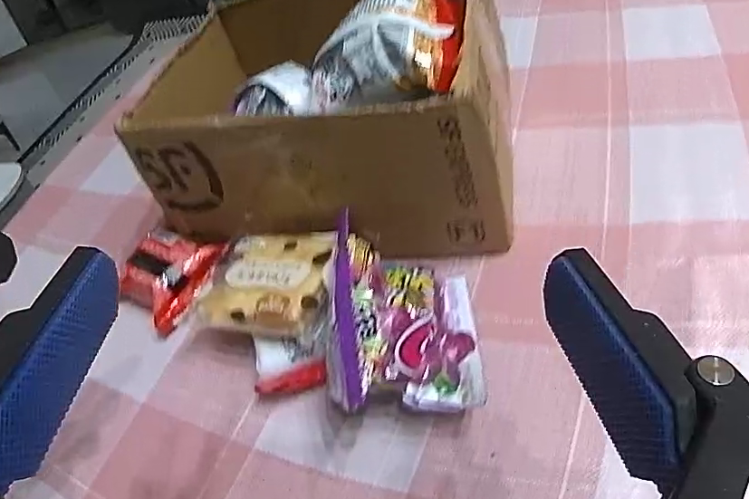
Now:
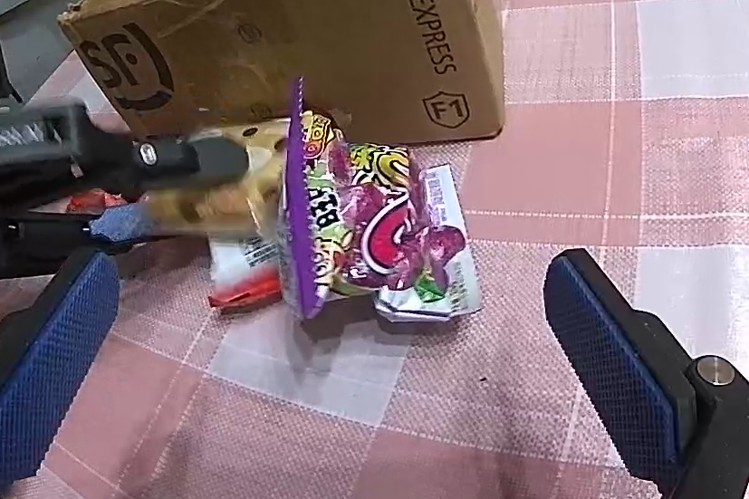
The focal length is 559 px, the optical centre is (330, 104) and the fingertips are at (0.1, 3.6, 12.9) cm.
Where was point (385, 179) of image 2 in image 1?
[415, 300]
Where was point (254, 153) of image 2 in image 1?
[295, 267]
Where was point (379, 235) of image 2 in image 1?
[408, 344]
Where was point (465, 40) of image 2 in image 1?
[487, 179]
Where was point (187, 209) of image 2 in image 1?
[234, 311]
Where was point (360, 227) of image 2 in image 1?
[394, 338]
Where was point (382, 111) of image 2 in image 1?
[410, 233]
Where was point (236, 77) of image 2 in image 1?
[282, 194]
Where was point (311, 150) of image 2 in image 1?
[354, 274]
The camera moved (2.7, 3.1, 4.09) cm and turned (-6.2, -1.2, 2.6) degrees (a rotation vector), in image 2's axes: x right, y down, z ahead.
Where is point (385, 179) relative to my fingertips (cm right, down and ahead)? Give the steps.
In image 1: (415, 300)
Lens distortion: too large to triangulate
Estimated depth ≈ 19.3 cm
Right of the camera = (x - centre x) × depth / focal length = (385 - 330) × 19.3 / 559 = 1.9 cm
Down from the camera = (y - centre y) × depth / focal length = (179 - 104) × 19.3 / 559 = 2.6 cm
From the fingertips = (right, down, depth) - fingertips = (1.9, 2.6, 19.3) - (0.1, 3.6, 12.9) = (1.8, -1.0, 6.4) cm
Between the fingers? no
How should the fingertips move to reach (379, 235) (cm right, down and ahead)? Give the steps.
In image 1: (408, 344)
Lens distortion: too large to triangulate
Estimated depth ≈ 18.0 cm
Right of the camera = (x - centre x) × depth / focal length = (379 - 330) × 18.0 / 559 = 1.6 cm
Down from the camera = (y - centre y) × depth / focal length = (235 - 104) × 18.0 / 559 = 4.2 cm
From the fingertips = (right, down, depth) - fingertips = (1.6, 4.2, 18.0) - (0.1, 3.6, 12.9) = (1.5, 0.6, 5.1) cm
Between the fingers? no
